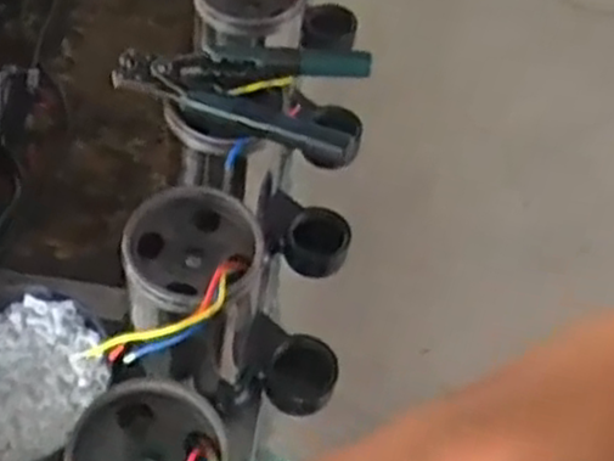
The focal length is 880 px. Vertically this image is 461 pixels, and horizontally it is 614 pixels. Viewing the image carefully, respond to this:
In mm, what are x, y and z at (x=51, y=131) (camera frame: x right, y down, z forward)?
(-245, -95, 822)

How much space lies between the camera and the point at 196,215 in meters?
0.599

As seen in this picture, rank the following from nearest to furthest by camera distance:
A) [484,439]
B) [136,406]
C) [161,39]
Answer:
[484,439]
[136,406]
[161,39]

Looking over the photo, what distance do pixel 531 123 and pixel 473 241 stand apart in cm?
25.6

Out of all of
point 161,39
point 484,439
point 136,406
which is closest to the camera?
point 484,439

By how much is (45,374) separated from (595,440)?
0.418 metres

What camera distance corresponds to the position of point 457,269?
1.794m

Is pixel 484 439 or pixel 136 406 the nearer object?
pixel 484 439

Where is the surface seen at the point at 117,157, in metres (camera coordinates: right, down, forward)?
(-0.181, -0.070, 0.820)

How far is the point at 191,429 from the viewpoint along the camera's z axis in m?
0.515

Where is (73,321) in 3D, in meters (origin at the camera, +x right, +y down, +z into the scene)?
(-0.182, 0.070, 0.674)

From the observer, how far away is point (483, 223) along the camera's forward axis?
5.771ft

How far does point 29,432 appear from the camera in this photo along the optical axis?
632 millimetres

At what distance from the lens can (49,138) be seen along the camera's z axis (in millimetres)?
818

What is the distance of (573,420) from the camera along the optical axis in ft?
1.266

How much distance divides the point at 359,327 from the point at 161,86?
1.186m

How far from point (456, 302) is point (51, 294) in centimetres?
125.1

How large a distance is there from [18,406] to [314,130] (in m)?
0.299

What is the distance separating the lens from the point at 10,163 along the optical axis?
2.601 ft

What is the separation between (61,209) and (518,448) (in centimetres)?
51.9

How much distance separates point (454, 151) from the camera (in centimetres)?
166.5
